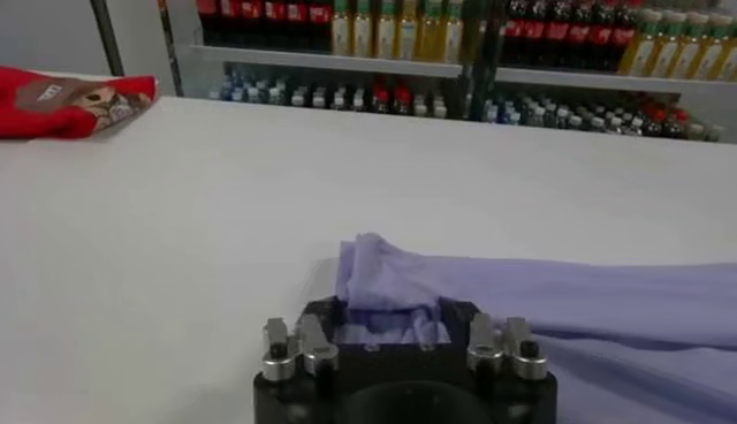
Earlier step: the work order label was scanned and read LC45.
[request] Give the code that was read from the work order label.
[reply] LC45
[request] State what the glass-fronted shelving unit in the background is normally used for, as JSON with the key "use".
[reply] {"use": "storing and displaying drinks"}
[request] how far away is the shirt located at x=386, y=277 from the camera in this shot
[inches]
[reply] 10.3
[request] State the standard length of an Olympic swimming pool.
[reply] 50 metres
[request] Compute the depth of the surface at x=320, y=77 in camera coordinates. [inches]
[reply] 59.4
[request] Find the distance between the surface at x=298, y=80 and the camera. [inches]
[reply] 59.0
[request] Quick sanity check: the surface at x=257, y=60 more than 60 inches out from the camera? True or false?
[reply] False
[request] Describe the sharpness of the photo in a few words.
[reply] Somewhat soft, low detail
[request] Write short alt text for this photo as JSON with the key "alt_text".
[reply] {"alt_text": "A black gripper at a light purple cloth on a white table, with a red fabric item at the left and shelves of bottled drinks behind."}
